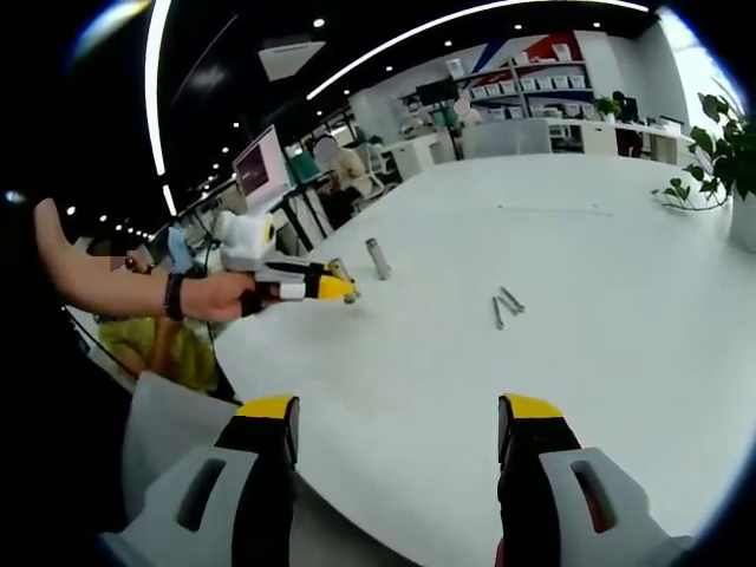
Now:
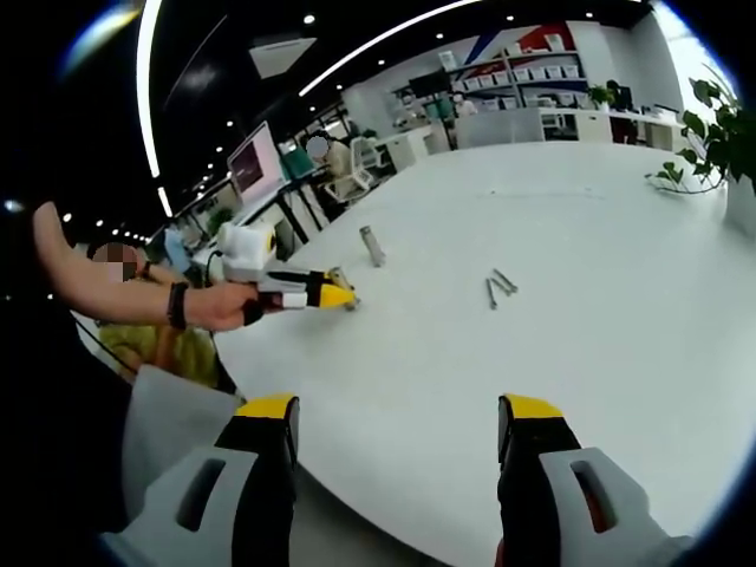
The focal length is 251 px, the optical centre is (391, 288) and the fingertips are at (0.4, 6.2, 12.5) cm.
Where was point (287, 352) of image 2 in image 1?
[288, 354]
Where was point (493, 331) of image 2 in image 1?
[498, 347]
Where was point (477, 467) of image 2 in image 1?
[476, 473]
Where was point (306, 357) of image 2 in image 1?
[306, 359]
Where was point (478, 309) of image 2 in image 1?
[484, 324]
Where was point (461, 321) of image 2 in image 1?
[466, 338]
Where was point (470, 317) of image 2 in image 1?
[475, 330]
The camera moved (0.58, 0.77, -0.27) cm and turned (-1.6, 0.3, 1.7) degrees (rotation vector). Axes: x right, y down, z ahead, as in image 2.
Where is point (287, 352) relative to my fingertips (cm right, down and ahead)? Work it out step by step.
In image 1: (288, 354)
Lens distortion: small
Corrected for the turn = (288, 354) rotated by (1.6, -0.3, -1.7) degrees = (289, 350)
Disparity in x = 289 - 287 = 2 px, too small to triangulate
Depth ≈ 34.0 cm
Right of the camera ≈ -15.3 cm
Down from the camera ≈ 9.5 cm
Offset = (right, down, depth) - fingertips = (-15.3, 9.5, 34.0) - (0.4, 6.2, 12.5) = (-15.7, 3.3, 21.5) cm
Between the fingers? no
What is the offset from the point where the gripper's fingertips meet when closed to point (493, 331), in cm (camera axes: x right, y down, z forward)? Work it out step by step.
In image 1: (498, 347)
Lens distortion: small
Corrected for the turn = (498, 347) rotated by (1.6, -0.3, -1.7) degrees = (497, 336)
Disparity in y = 336 - 331 = 5 px, too small to triangulate
Depth ≈ 24.0 cm
Right of the camera ≈ 10.5 cm
Down from the camera ≈ 4.4 cm
Offset = (right, down, depth) - fingertips = (10.5, 4.4, 24.0) - (0.4, 6.2, 12.5) = (10.1, -1.8, 11.5) cm
Between the fingers? no
